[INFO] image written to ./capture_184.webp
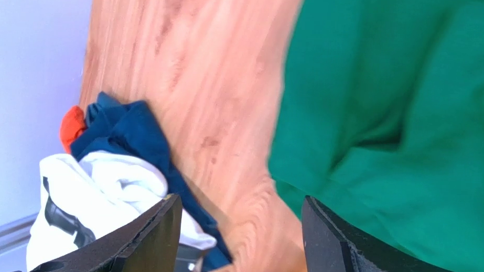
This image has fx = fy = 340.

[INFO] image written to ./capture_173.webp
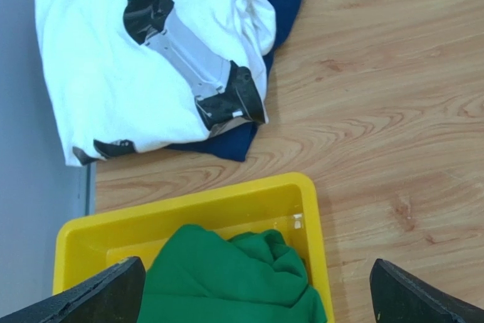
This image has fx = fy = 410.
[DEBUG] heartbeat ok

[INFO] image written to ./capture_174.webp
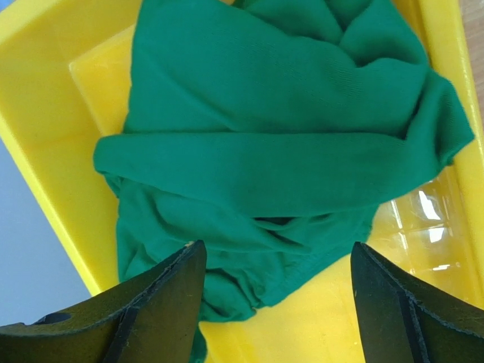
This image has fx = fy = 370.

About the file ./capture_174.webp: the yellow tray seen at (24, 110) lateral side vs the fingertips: left
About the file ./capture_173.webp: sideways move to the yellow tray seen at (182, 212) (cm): 7.0 left
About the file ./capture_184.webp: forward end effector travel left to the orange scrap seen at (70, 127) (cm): 21.9
